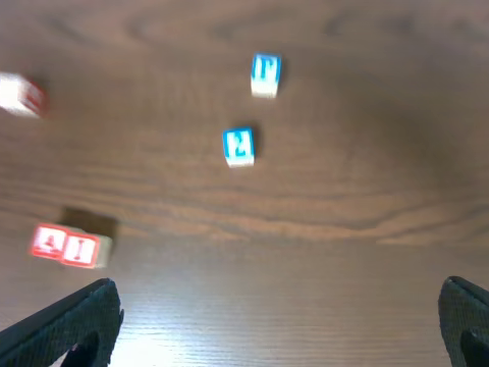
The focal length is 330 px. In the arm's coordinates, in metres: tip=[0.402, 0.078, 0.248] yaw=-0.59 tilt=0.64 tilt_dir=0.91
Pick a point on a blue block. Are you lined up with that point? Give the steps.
Blue block: pixel (238, 137)
Spot straight below the gripper: (263, 265)
Offset right in the picture ~ -0.027 m
Offset up in the picture ~ 0.131 m
Picture right, in the arm's axes = (cos(yaw), sin(yaw)) = (cos(-0.59), sin(-0.59)) = (0.831, -0.556)
Picture up, in the arm's axes = (-sin(yaw), cos(yaw)) = (0.556, 0.831)
Move = offset right * picture right + offset up * picture up = -0.027 * (0.831, -0.556) + 0.131 * (0.556, 0.831) = (0.050, 0.124) m
New position = tip + move = (0.402, 0.078) + (0.050, 0.124) = (0.452, 0.202) m
Length of the move = sqrt(0.050**2 + 0.124**2) = 0.134 m
Lined up (within 0.02 m)? 0.134 >= 0.02, so no
